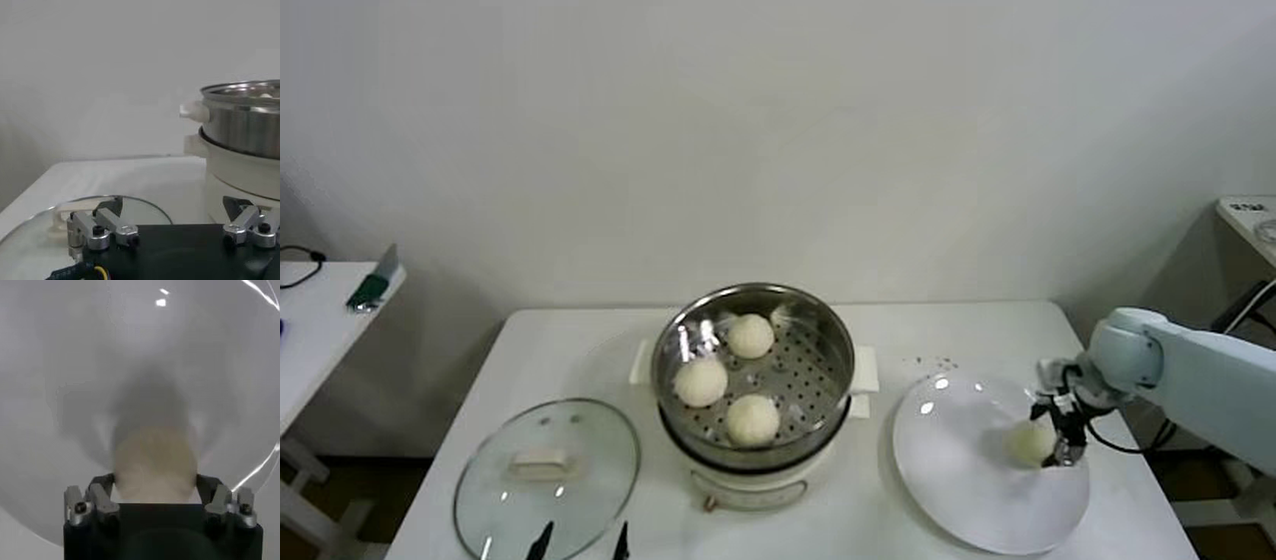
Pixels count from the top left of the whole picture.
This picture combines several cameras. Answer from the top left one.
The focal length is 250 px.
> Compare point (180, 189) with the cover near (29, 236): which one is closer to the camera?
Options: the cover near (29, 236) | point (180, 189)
the cover near (29, 236)
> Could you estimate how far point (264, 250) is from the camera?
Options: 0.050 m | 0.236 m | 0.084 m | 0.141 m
0.141 m
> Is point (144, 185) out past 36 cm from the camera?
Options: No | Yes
Yes
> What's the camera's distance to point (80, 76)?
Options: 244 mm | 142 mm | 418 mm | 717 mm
717 mm
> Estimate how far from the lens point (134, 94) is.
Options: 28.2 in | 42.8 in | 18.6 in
28.2 in
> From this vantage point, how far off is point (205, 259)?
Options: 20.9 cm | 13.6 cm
13.6 cm
